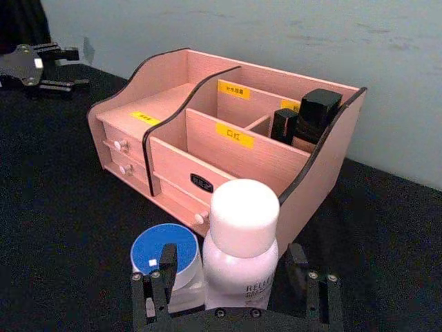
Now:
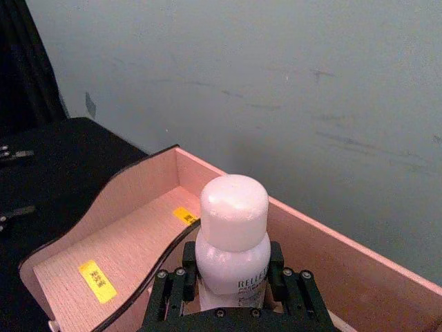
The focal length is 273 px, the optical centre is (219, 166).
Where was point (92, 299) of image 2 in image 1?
[145, 124]
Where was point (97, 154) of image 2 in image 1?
[102, 87]
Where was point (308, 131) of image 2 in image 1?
[281, 36]
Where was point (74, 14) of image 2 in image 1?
out of view
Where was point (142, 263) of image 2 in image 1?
[173, 112]
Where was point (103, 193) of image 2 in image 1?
[141, 70]
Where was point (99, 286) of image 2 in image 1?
[147, 119]
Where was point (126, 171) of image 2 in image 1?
[156, 58]
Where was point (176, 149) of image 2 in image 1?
[188, 50]
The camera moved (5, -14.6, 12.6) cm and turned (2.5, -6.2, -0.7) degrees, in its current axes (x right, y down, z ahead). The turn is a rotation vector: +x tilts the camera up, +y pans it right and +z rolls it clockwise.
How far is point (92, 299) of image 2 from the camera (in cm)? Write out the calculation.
Same point in image 1: (145, 124)
Lens distortion: small
Without the rotation = (145, 124) rotated by (-2.5, 6.2, 0.7) degrees = (177, 136)
Parallax in y = 136 - 299 = -163 px
Pixels from centre = 136 - 166 = -30 px
Depth = (focal length × move down - pixels from centre × move ahead) / parallax = (273 × (-14.6) - (-30) × 12.6) / (-163) = (-3985.8 - (-378)) / (-163) = -3607.8 / (-163) = 22.1 cm
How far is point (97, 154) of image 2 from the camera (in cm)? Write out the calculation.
Same point in image 1: (102, 87)
Lens distortion: small
Without the rotation = (102, 87) rotated by (-2.5, 6.2, 0.7) degrees = (137, 101)
Parallax in y = 101 - 154 = -53 px
Pixels from centre = 101 - 166 = -65 px
Depth = (focal length × move down - pixels from centre × move ahead) / parallax = (273 × (-14.6) - (-65) × 12.6) / (-53) = (-3985.8 - (-819)) / (-53) = -3166.8 / (-53) = 59.8 cm
